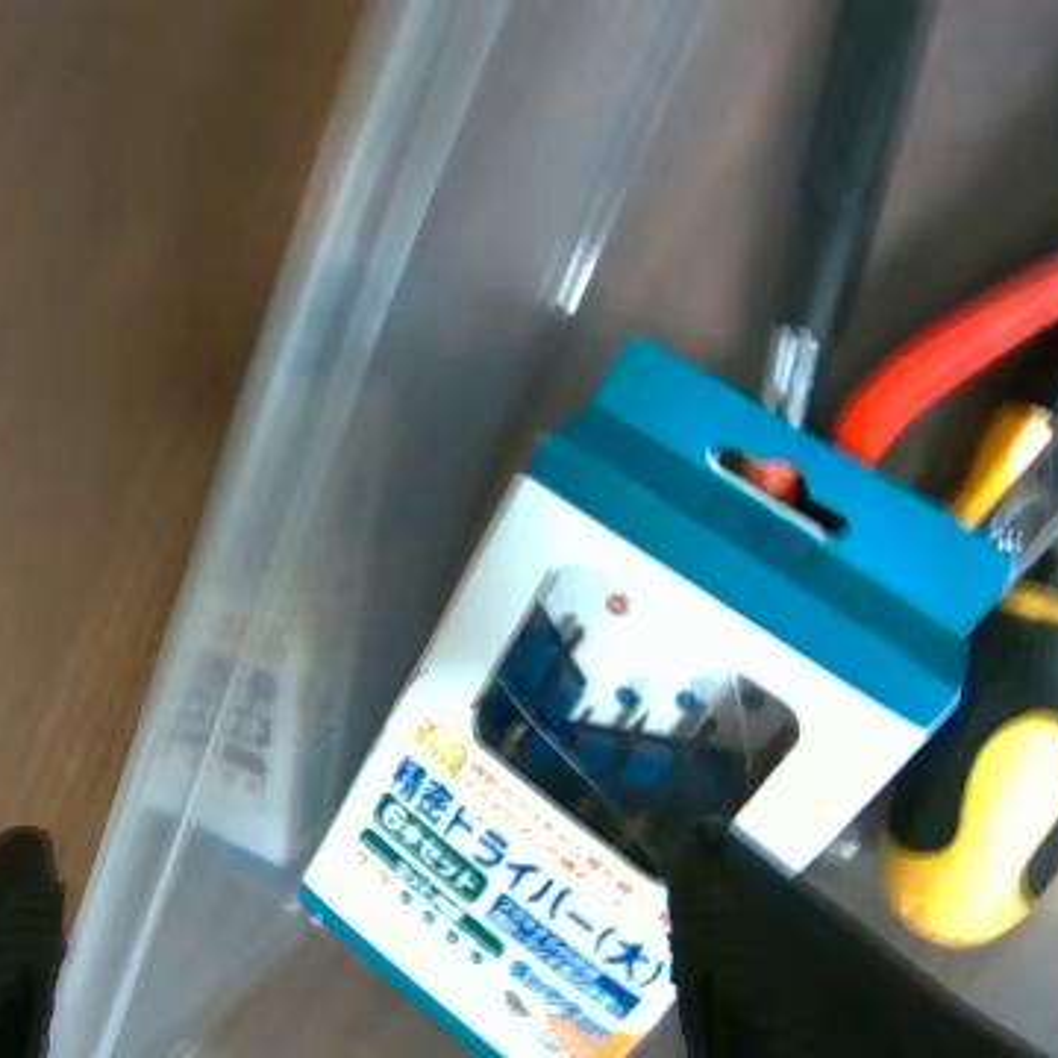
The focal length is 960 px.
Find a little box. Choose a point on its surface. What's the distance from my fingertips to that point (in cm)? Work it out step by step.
Where the fingertips would meet: pixel (386, 869), depth ~ 9.5 cm
Little box: pixel (695, 662), depth ~ 15.5 cm
Forward = object depth - fingertip depth = 15.5 - 9.5 = 6.0 cm
Right of the fingertips ~ 4.9 cm
Down from the fingertips ~ -1.2 cm
Straight-line distance = sqrt(forward**2 + right**2 + down**2) = sqrt(6.0**2 + 4.9**2 + (-1.2)**2) = 7.8 cm
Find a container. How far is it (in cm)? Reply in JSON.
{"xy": [439, 336], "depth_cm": 22.3}
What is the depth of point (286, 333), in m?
0.238
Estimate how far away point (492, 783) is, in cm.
17.9
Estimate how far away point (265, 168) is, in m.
0.235
